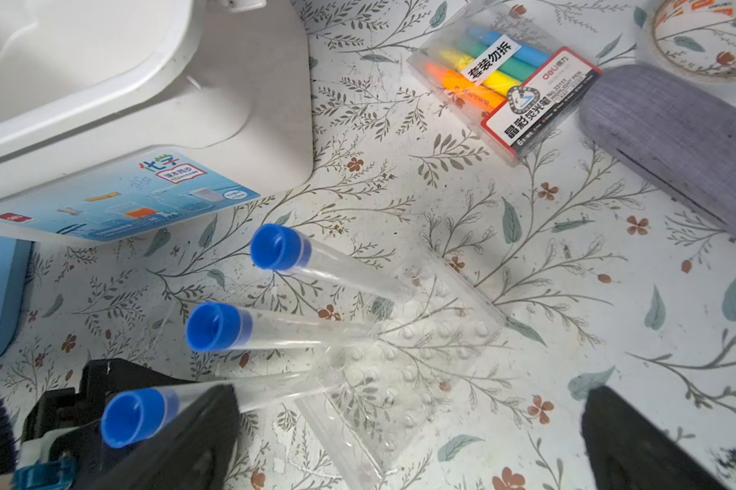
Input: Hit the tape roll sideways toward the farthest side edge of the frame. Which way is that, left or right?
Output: left
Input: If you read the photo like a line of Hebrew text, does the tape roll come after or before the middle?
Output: before
